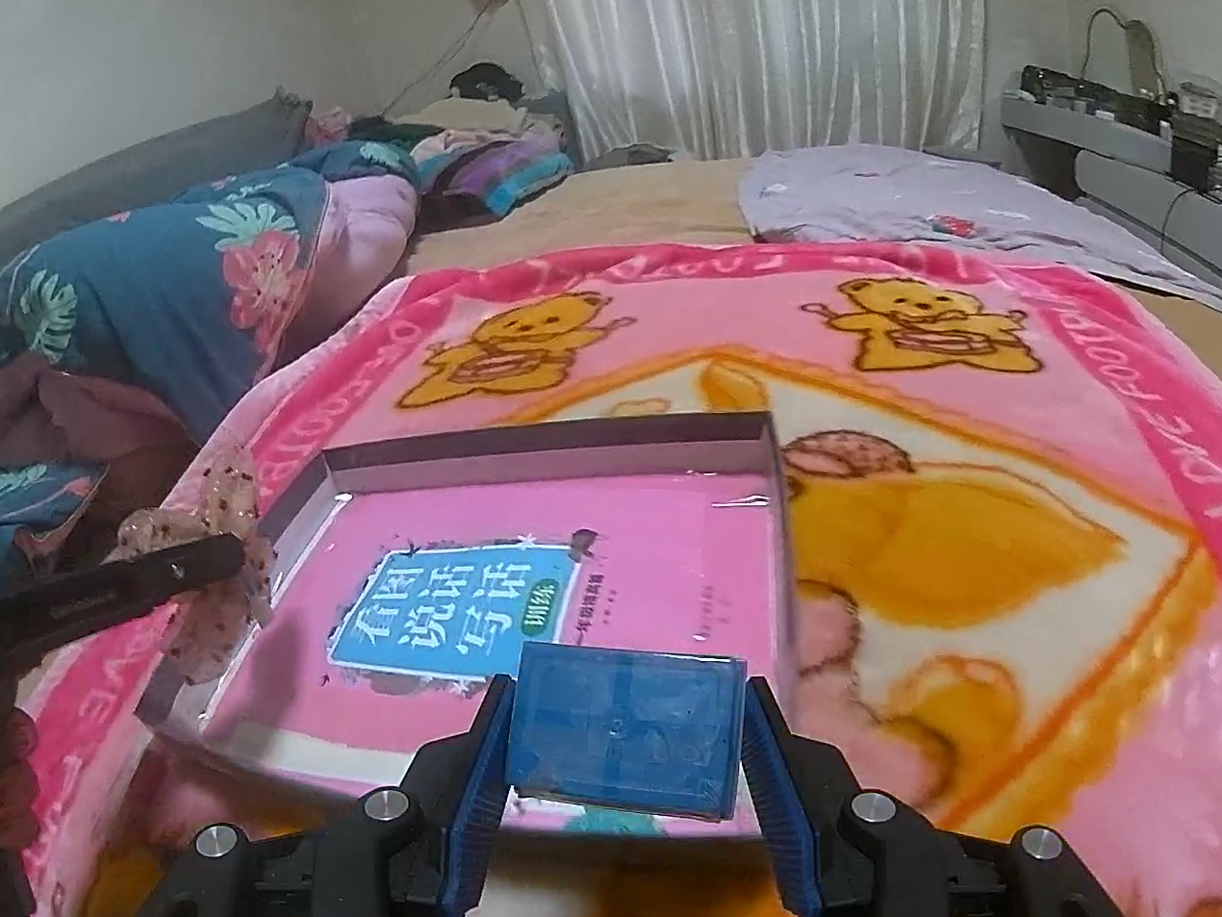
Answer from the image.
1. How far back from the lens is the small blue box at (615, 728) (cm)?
10.0
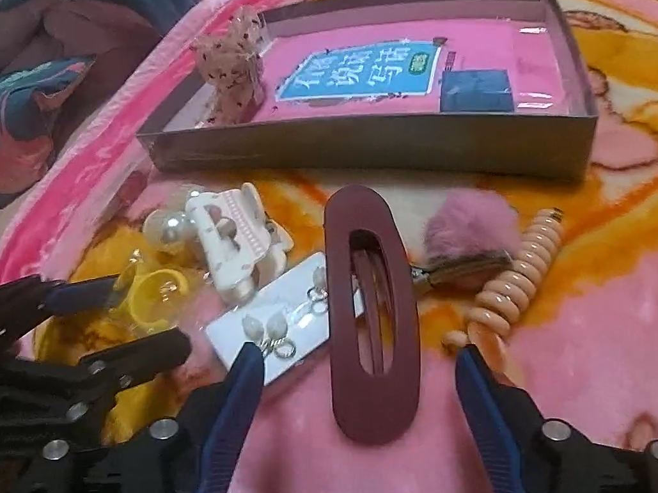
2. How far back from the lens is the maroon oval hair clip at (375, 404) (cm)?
13.2
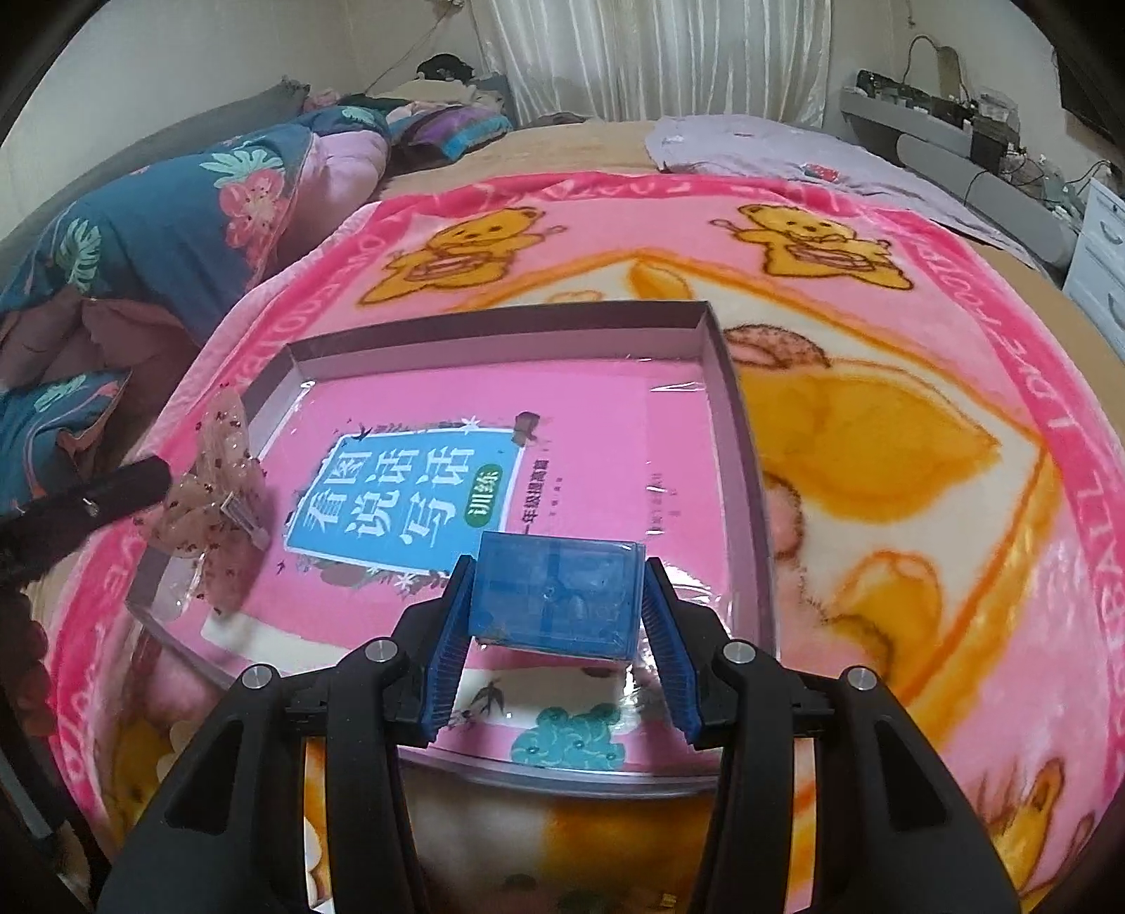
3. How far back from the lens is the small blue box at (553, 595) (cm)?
10.0
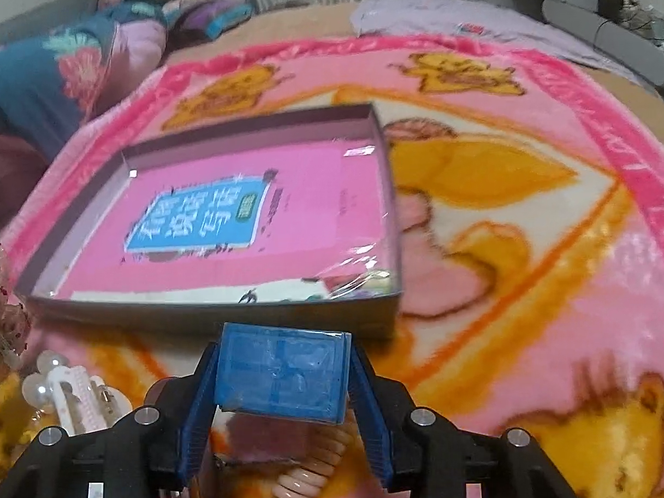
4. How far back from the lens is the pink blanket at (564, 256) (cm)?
17.2
